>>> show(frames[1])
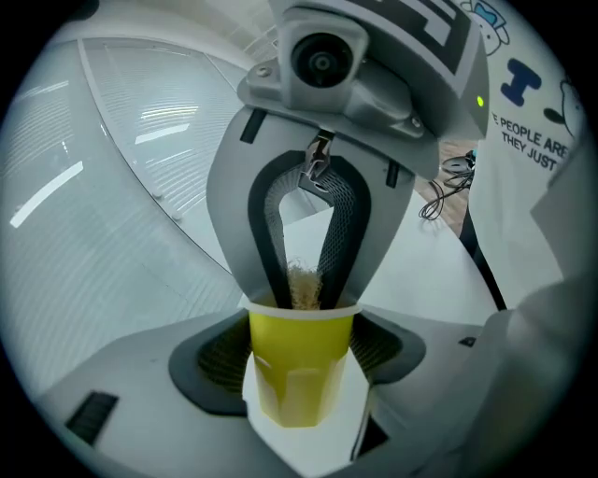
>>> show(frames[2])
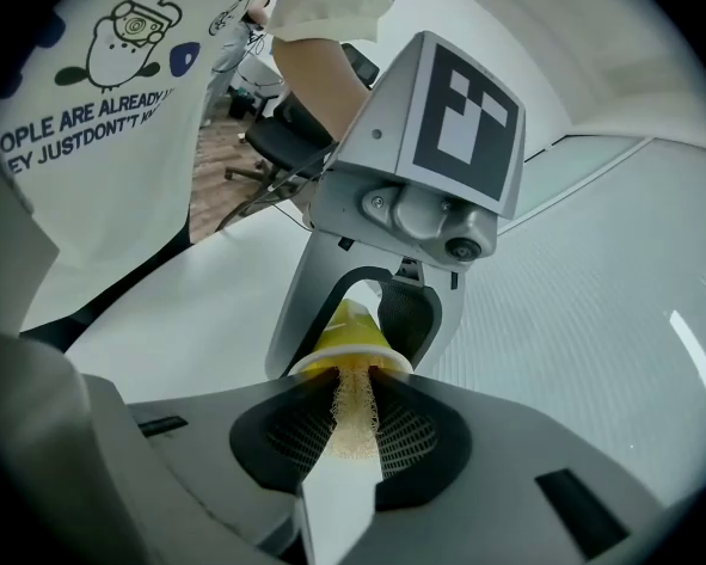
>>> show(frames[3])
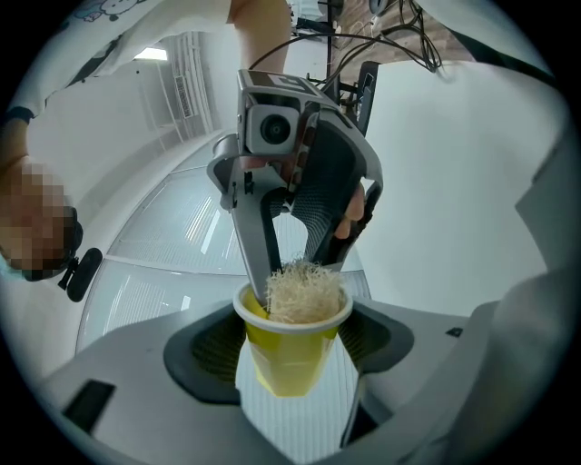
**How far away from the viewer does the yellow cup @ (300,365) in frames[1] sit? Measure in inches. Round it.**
Roughly 2 inches.

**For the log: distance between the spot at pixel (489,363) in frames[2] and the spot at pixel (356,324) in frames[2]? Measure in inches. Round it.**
The distance is about 19 inches.

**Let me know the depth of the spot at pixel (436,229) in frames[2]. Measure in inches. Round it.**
Approximately 4 inches.

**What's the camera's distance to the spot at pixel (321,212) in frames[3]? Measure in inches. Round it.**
About 4 inches.

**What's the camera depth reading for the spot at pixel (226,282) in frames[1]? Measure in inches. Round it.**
Approximately 18 inches.

